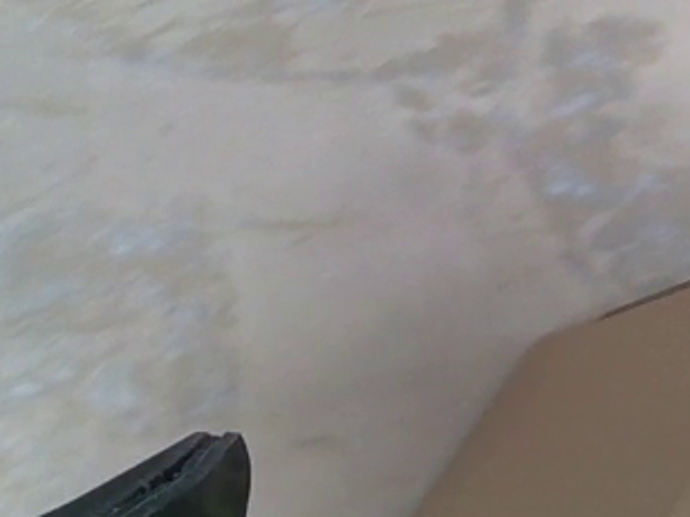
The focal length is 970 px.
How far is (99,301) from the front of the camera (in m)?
0.35

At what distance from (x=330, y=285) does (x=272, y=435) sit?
0.190 feet

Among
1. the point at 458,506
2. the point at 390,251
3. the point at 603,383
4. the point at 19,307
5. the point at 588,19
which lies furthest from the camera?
the point at 588,19

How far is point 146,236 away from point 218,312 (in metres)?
0.04

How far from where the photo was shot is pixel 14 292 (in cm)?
34.4

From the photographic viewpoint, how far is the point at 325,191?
0.37m

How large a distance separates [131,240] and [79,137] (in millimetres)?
40

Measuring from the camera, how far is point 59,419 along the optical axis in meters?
0.34

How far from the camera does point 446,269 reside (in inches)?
14.54

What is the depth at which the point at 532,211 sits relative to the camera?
0.38 metres

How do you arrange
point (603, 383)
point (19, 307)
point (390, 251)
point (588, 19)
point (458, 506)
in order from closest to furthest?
1. point (603, 383)
2. point (458, 506)
3. point (19, 307)
4. point (390, 251)
5. point (588, 19)

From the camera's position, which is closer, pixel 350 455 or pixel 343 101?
pixel 350 455

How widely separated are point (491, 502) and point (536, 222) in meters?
0.14

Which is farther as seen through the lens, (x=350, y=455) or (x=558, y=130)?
(x=558, y=130)

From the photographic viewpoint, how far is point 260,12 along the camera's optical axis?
0.38 meters

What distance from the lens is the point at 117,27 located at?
370 millimetres

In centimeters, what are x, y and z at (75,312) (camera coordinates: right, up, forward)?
(-8.8, -1.8, 34.5)

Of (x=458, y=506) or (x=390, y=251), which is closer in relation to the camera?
(x=458, y=506)

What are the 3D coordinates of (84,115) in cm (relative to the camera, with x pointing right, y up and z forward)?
(-8.9, 5.0, 36.1)

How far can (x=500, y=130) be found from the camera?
387 millimetres

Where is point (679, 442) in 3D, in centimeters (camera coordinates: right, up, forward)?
(6.8, -3.8, 18.8)

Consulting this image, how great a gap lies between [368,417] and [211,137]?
0.382ft

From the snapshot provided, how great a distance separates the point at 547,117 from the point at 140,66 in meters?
0.16
